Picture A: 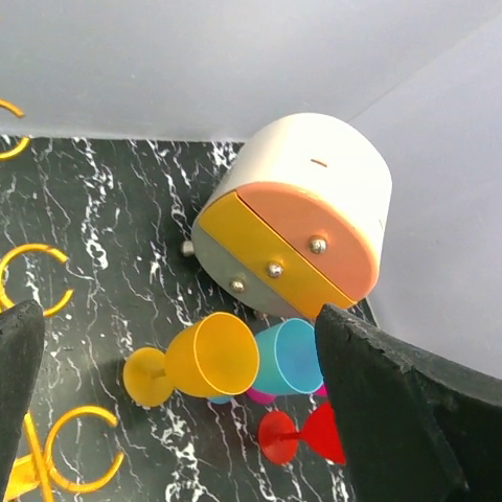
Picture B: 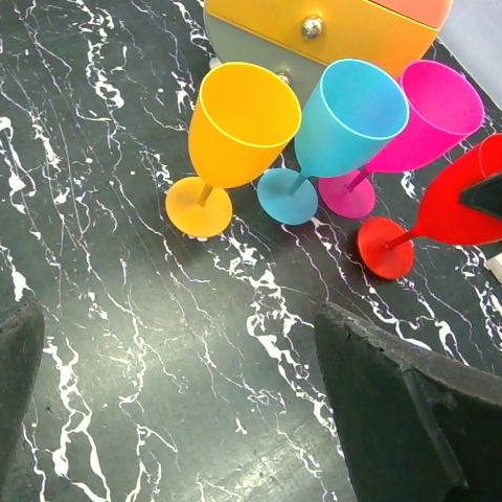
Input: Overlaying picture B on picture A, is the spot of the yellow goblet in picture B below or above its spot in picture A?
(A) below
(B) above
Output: B
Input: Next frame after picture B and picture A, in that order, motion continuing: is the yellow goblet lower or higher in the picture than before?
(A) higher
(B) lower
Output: B
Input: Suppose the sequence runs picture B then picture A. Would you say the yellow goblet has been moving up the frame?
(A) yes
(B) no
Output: B
